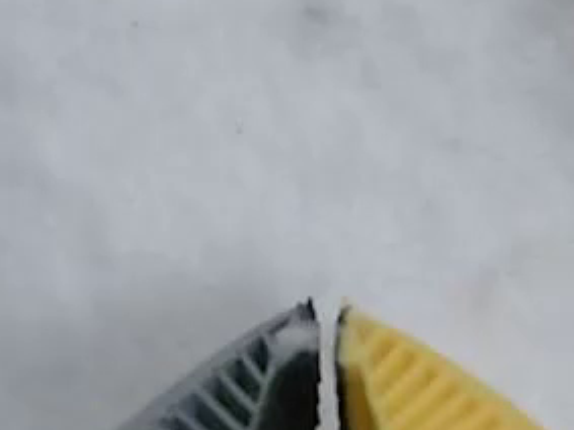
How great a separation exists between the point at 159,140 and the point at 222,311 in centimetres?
3.5

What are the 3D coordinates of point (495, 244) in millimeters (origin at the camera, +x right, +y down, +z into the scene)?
(37, 5, 161)

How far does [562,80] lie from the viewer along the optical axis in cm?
16.3

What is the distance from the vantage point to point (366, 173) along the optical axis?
0.168m

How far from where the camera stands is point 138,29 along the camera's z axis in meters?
0.179

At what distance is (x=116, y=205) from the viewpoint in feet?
0.577

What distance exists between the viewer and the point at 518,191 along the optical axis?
0.530 ft

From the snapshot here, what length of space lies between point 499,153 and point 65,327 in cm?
8.6

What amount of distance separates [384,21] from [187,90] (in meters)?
0.040

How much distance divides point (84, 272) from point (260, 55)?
0.052 meters

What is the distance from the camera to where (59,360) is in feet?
0.571

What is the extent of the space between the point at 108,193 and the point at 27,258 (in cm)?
1.9

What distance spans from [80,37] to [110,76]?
1.0 centimetres

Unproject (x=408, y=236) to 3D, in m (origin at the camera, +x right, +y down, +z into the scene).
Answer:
(0.022, 0.004, 0.164)

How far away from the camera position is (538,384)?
0.511 feet

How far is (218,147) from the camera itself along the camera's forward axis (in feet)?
0.570

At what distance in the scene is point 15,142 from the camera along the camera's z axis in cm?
18.1

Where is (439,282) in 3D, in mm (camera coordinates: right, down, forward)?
(27, 12, 162)
